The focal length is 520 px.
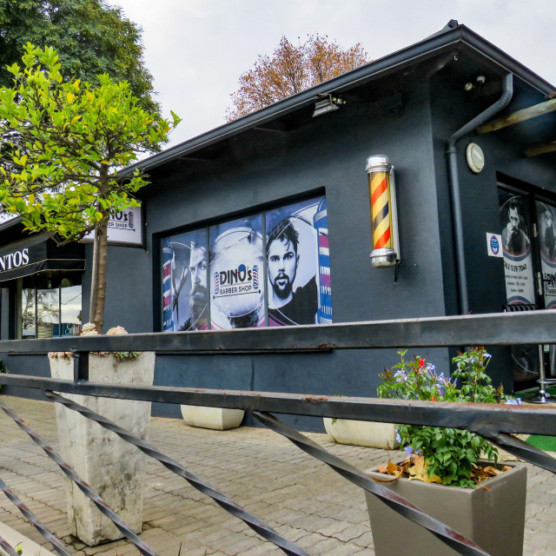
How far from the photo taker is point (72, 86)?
419 centimetres

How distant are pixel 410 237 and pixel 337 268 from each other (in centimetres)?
89

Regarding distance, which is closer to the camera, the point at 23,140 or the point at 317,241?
the point at 23,140

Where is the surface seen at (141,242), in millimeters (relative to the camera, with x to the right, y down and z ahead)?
(-2048, -527, 7789)

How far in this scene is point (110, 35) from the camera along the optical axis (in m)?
14.9

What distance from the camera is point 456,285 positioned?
16.2 ft

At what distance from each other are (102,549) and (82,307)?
7.70 meters

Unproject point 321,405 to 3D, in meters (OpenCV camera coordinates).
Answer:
(0.08, 0.23, 0.95)

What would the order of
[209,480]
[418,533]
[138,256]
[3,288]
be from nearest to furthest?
[418,533], [209,480], [138,256], [3,288]

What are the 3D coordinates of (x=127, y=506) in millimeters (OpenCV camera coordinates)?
(-815, 1238, 2814)

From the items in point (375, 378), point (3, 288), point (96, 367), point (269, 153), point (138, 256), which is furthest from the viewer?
point (3, 288)

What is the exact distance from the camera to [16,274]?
30.5 feet

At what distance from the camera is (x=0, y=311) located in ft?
39.5

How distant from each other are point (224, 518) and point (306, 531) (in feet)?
1.89

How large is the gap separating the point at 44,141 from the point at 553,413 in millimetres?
4495

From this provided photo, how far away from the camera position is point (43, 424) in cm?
692

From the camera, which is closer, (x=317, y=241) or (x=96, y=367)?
(x=96, y=367)

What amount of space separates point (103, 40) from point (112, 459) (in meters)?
14.9

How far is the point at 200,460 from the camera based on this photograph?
4.67 metres

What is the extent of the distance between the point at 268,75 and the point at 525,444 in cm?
2125

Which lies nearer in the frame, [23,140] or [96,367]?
[96,367]

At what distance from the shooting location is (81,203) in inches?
186

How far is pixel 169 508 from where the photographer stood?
3400mm
